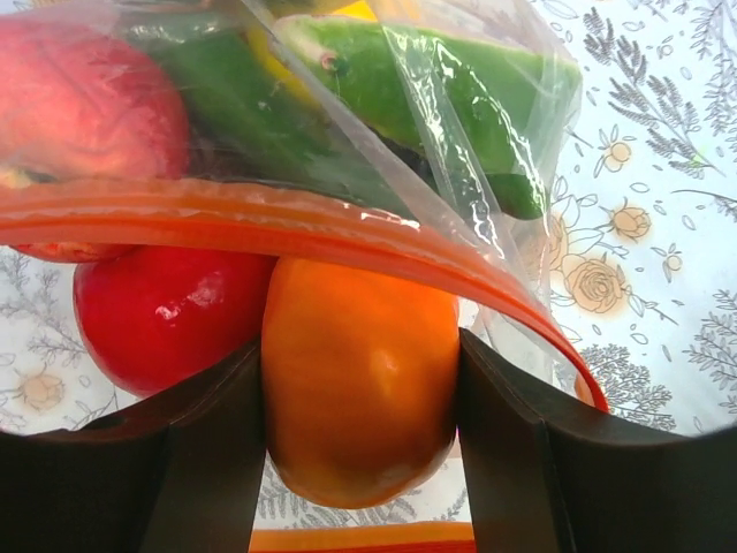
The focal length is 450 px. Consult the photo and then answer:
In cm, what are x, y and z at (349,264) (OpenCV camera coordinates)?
(-0.5, -0.4, 10.9)

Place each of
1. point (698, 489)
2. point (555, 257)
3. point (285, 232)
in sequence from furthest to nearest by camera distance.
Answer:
point (555, 257) > point (285, 232) > point (698, 489)

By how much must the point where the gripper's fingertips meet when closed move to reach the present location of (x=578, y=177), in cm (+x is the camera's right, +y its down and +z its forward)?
(11.1, -7.3, 8.6)

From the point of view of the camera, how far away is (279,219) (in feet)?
0.338

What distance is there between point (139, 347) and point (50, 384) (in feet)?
0.373

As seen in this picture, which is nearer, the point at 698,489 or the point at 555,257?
the point at 698,489

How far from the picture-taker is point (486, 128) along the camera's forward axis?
0.383ft

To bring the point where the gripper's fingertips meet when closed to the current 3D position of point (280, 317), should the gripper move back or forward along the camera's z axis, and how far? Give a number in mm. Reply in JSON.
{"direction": "back", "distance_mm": 30}

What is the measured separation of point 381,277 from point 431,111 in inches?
1.72

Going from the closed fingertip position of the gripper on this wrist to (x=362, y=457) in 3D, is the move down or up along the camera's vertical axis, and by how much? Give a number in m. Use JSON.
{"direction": "down", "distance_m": 0.022}

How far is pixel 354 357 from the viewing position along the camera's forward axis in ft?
0.351

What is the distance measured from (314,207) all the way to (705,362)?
22.3cm

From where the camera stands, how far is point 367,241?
106mm

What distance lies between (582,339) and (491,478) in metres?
0.149

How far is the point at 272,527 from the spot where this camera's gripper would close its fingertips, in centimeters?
11.9

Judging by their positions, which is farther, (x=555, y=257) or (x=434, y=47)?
(x=555, y=257)

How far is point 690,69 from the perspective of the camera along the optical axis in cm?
24.6

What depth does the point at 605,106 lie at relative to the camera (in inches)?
9.52

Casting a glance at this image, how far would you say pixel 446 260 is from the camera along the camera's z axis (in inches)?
4.29

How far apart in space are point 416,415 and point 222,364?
4.8 cm

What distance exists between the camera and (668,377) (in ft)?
0.728

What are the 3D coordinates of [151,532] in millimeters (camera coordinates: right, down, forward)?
(-32, 36, 65)

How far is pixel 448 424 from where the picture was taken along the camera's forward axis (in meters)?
0.118

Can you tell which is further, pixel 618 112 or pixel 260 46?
pixel 618 112

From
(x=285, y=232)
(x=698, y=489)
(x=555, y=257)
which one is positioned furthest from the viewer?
(x=555, y=257)

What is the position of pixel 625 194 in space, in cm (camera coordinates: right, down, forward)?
(13.5, -4.6, 23.5)

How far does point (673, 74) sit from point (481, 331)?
17.9 cm
